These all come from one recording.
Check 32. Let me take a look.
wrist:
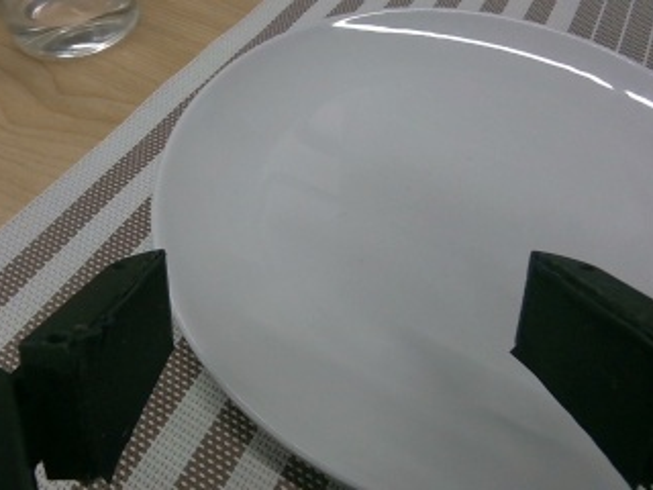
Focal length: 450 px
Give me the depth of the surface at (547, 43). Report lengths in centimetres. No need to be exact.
19 centimetres

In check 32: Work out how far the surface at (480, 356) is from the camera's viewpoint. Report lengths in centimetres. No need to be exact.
13 centimetres

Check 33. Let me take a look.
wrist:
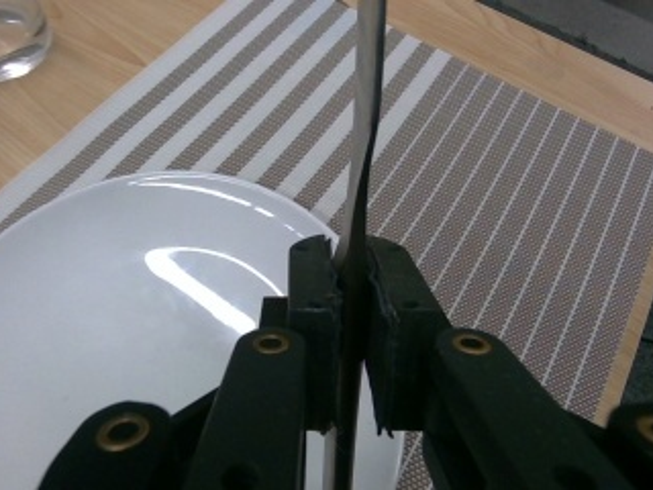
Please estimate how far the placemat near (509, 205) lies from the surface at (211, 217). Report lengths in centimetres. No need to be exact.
16 centimetres

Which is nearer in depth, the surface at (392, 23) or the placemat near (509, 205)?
The placemat near (509, 205)

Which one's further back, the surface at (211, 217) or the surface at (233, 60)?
The surface at (233, 60)

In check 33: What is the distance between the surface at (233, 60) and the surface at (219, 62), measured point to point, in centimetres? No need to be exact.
1 centimetre

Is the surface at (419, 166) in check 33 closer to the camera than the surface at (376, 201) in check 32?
No

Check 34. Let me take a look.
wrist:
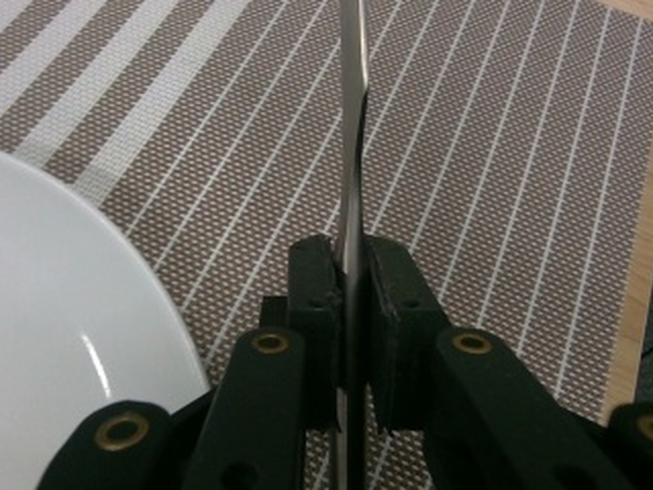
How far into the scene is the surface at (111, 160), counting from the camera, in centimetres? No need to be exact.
13 centimetres

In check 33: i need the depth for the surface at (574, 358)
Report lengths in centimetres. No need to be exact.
22 centimetres

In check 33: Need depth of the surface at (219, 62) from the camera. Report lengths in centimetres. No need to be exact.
27 centimetres

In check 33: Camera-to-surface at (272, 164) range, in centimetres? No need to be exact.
25 centimetres

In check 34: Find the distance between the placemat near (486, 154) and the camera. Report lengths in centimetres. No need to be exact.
15 centimetres

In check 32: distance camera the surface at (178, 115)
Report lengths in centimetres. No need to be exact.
19 centimetres

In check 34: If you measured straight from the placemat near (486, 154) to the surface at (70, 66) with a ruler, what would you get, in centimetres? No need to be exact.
14 centimetres

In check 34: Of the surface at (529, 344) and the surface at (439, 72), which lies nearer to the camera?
The surface at (529, 344)

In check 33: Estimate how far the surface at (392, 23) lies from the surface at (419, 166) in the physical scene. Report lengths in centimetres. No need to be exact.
12 centimetres

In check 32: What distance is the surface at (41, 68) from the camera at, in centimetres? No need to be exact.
20 centimetres

